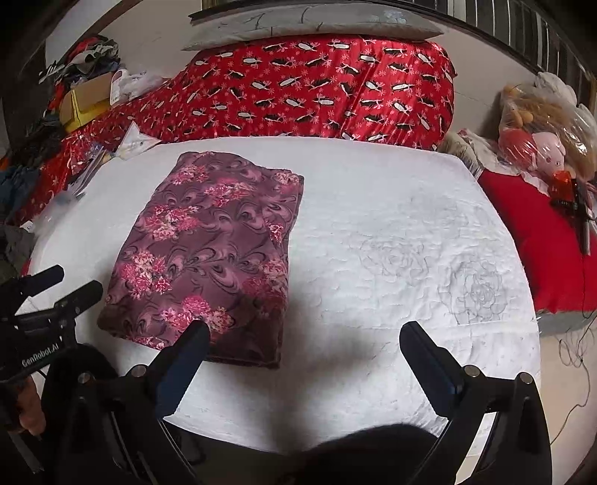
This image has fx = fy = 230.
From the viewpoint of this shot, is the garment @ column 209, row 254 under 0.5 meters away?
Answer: yes
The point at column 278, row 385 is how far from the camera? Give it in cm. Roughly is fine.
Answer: I'd estimate 18 centimeters.
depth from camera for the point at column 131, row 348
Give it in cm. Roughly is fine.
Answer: It's 18 centimeters away.
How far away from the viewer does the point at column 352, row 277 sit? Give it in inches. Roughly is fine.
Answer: 10 inches, roughly.
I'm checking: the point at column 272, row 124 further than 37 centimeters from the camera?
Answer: yes
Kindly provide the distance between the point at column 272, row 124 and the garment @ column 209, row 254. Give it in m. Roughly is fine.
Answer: Estimated: 0.52 meters.
